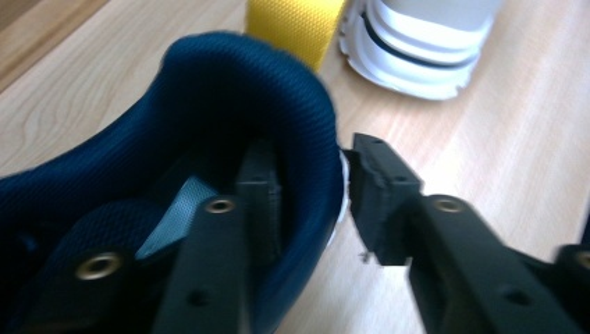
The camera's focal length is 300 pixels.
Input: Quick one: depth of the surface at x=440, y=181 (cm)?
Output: About 16.9 centimetres
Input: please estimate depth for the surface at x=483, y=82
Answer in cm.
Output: About 19.1 centimetres
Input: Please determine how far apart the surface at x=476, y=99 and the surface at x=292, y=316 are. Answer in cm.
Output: About 16.7 centimetres
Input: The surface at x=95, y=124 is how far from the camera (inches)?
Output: About 6.6 inches
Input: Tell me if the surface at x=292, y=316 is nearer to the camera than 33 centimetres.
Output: Yes
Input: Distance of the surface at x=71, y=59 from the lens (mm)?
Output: About 178 millimetres
